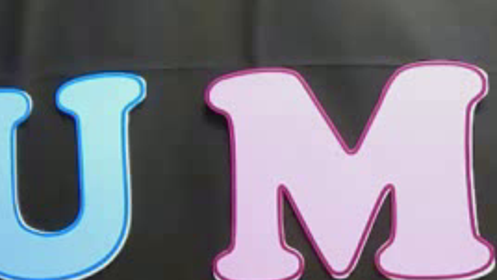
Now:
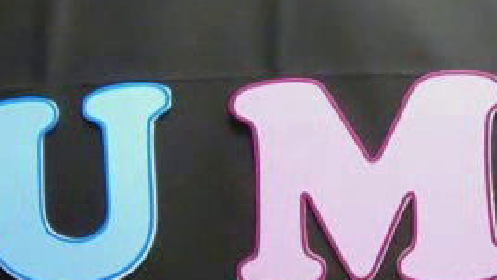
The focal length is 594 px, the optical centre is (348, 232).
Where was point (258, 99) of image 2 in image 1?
[235, 89]
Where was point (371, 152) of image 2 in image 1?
[350, 144]
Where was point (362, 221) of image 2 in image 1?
[340, 214]
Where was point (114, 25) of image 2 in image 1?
[88, 14]
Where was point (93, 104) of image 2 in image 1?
[67, 95]
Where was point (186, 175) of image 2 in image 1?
[161, 167]
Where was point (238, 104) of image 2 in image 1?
[214, 95]
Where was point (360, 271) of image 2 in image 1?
[338, 265]
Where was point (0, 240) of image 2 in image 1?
out of view
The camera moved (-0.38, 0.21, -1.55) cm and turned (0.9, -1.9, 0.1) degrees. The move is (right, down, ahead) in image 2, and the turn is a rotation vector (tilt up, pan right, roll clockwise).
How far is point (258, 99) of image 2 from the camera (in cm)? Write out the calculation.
In image 1: (235, 89)
Lens distortion: too large to triangulate
Estimated depth ~ 75.5 cm
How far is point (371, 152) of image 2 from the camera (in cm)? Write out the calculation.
In image 1: (350, 144)
Lens distortion: too large to triangulate
Estimated depth ~ 75.2 cm
